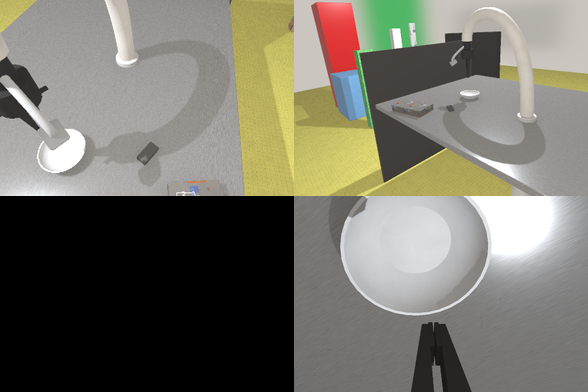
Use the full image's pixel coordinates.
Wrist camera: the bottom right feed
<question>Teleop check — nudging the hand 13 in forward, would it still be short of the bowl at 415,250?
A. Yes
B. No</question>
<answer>B</answer>
